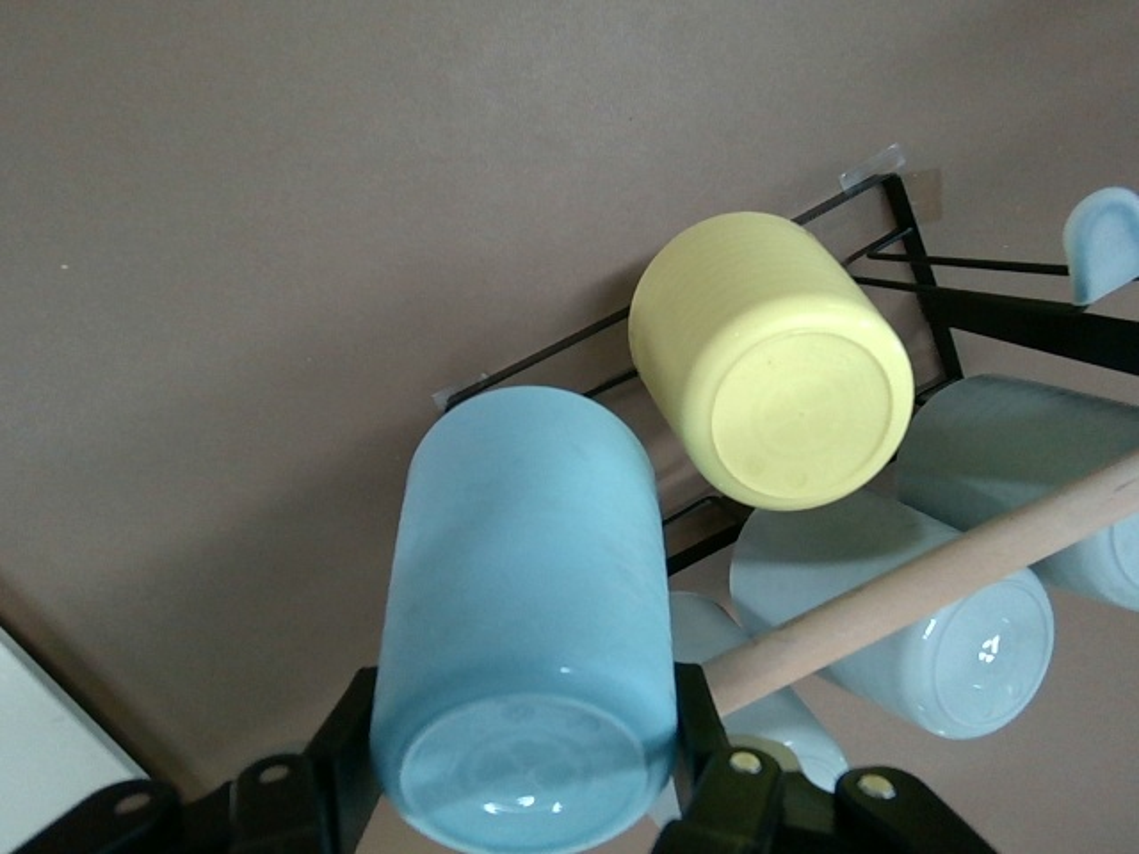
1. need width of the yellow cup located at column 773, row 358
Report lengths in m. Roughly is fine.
0.06 m
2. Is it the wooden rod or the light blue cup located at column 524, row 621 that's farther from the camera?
the wooden rod
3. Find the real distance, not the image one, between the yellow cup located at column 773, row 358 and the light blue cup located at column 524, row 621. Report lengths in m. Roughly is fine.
0.08 m
